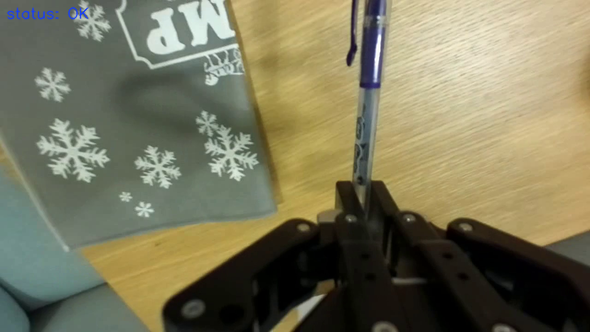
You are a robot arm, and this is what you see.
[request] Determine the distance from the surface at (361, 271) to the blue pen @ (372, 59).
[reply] Taking depth into account, the surface at (361, 271) and the blue pen @ (372, 59) are 84 mm apart.
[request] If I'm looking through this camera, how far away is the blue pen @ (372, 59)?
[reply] The blue pen @ (372, 59) has a depth from the camera of 135 mm.
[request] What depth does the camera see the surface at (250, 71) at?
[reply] The surface at (250, 71) lies at roughly 221 mm from the camera.
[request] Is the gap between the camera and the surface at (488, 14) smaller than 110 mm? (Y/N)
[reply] N.
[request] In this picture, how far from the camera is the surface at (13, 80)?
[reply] The camera sees the surface at (13, 80) at a depth of 212 mm.
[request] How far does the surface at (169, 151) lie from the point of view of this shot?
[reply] The surface at (169, 151) has a depth from the camera of 233 mm.
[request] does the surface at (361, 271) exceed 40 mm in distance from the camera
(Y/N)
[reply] Y.
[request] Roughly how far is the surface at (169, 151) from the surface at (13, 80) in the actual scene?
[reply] Between the surface at (169, 151) and the surface at (13, 80), the distance is 102 mm.
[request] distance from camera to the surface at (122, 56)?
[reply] In this image, the depth of the surface at (122, 56) is roughly 209 mm.
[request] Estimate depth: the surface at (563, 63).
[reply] Measured from the camera, the surface at (563, 63) is 225 mm away.
